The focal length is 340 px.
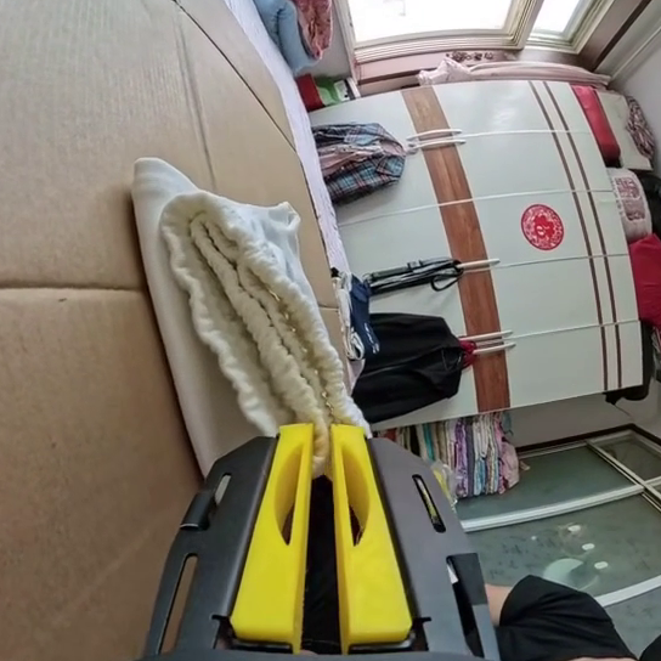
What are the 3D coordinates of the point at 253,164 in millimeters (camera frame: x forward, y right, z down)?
(672, -149, -347)

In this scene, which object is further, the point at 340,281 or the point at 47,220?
the point at 340,281

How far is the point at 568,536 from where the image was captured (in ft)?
6.614

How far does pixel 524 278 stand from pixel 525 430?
162.1 cm

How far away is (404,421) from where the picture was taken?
286.7cm

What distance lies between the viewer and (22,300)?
5.60 inches

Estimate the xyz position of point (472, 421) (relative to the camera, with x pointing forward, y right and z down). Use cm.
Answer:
(292.3, 131.1, 76.9)

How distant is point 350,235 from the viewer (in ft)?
9.863

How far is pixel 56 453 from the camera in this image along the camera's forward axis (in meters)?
0.136

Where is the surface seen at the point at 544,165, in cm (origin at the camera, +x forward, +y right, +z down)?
(273.0, 193.5, -163.0)

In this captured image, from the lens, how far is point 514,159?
2.787m

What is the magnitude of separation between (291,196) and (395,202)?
2232mm

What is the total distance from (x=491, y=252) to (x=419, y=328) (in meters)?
0.951

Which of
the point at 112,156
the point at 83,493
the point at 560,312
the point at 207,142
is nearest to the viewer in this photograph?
the point at 83,493

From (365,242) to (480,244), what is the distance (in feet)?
3.243

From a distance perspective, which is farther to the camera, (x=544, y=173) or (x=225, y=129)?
(x=544, y=173)

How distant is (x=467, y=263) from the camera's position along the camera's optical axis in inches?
112.28

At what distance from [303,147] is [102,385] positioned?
1.671 metres

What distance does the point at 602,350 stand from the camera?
8.738ft

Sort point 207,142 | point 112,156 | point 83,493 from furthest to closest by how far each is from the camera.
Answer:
point 207,142 > point 112,156 > point 83,493

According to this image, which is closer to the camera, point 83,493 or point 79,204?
point 83,493

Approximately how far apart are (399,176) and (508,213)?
3.235 ft

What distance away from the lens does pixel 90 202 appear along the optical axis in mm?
214
